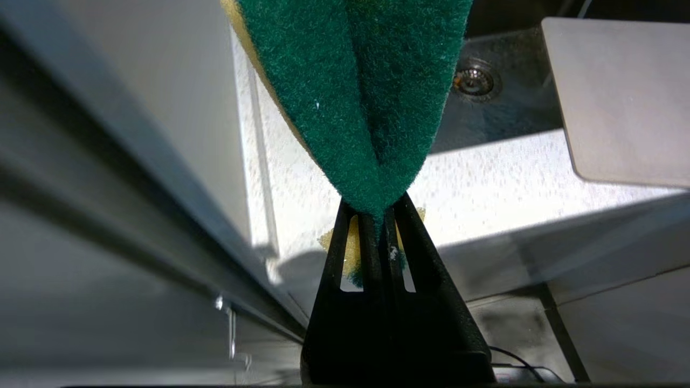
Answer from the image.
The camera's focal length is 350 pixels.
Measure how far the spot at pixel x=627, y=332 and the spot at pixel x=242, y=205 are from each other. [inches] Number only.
37.1
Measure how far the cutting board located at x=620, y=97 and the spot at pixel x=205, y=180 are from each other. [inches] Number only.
18.4
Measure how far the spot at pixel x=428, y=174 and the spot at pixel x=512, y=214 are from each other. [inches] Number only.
3.6
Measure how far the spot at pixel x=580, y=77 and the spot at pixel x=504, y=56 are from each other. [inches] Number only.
14.5
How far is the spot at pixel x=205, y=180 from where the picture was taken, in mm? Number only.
194
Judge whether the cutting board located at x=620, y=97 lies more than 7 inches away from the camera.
yes
